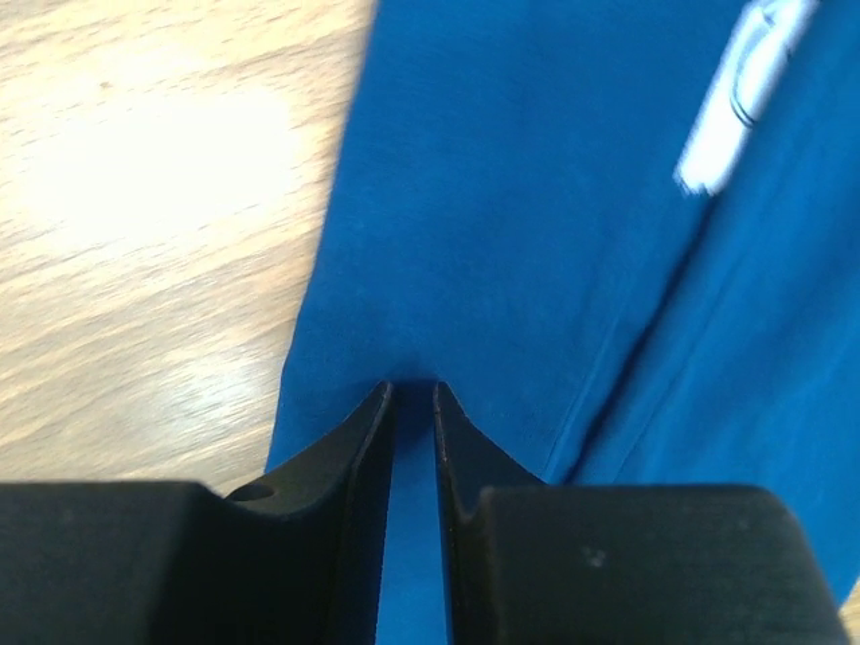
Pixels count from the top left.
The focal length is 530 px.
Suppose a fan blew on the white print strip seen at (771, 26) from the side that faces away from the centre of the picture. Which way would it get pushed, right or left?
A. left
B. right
A

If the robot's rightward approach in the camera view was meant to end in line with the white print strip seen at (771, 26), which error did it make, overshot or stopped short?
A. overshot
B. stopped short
B

